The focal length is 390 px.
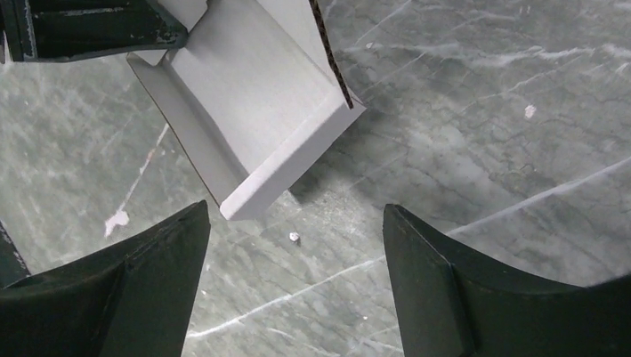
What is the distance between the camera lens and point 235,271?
23.8 centimetres

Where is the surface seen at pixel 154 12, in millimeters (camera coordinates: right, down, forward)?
(-87, -90, 202)

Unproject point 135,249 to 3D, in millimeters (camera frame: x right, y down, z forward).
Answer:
(-45, 18, 97)

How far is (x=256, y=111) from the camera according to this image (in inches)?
8.27

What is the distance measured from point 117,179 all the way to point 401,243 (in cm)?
23.8

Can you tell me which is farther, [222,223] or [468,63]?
[222,223]

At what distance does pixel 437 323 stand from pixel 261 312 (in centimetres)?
16.2

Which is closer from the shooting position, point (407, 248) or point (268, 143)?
point (407, 248)

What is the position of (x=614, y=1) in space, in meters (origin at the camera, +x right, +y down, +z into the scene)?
(0.115, -0.068, 0.146)

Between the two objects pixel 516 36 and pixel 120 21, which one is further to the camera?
pixel 120 21

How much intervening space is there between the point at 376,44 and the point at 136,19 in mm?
127

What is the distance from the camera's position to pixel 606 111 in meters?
0.150

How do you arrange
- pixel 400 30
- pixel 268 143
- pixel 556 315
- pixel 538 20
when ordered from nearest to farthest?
pixel 556 315 → pixel 538 20 → pixel 400 30 → pixel 268 143

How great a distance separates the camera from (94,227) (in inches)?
11.75

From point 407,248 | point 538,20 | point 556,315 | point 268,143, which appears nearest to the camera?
point 556,315

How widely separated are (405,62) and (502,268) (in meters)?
0.126

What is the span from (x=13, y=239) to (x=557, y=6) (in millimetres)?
448

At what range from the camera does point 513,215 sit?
16.8cm

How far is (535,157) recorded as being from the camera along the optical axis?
0.162 meters

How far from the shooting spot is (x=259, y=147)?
0.210 m

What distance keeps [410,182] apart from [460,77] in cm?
5.3

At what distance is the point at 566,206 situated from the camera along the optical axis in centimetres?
15.9

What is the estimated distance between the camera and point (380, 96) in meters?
0.190
